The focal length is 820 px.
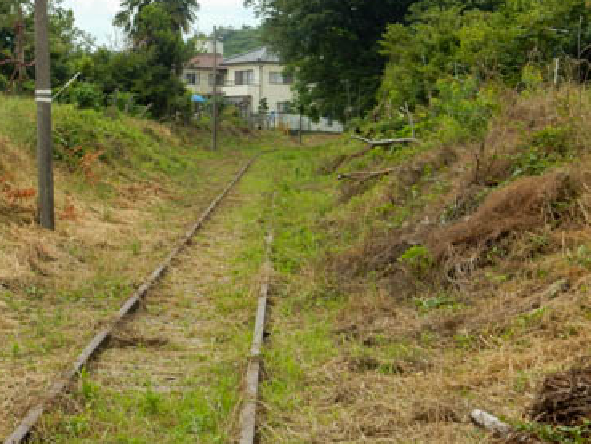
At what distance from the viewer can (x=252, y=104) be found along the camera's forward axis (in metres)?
78.3

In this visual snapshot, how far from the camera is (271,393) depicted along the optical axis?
19.7 feet

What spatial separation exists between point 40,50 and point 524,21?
9.44 meters

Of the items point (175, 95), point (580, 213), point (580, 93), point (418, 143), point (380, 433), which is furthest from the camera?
point (175, 95)

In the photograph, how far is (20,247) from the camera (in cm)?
1067

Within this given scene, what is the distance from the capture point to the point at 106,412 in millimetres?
5559

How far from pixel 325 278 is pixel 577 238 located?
288cm

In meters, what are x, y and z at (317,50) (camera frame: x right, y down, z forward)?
(1.00, -7.63, 36.22)

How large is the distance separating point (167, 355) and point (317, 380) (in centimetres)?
153

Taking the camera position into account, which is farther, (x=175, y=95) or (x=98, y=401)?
(x=175, y=95)

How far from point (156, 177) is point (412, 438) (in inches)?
707

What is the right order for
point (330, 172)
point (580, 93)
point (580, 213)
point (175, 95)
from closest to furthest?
1. point (580, 213)
2. point (580, 93)
3. point (330, 172)
4. point (175, 95)

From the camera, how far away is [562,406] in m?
4.35

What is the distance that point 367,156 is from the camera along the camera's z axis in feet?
62.6

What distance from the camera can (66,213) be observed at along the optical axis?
13.5 m

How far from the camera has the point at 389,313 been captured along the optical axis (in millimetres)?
7862

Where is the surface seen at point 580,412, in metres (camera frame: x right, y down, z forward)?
(1.40, 0.93, 4.25)

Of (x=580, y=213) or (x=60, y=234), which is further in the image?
(x=60, y=234)

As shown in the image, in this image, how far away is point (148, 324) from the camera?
812 cm

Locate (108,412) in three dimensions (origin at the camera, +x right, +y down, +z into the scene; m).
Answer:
(-1.28, 1.30, 5.57)

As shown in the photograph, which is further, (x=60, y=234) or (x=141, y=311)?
(x=60, y=234)

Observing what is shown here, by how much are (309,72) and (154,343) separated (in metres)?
30.7

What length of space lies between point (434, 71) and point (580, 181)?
37.4 feet
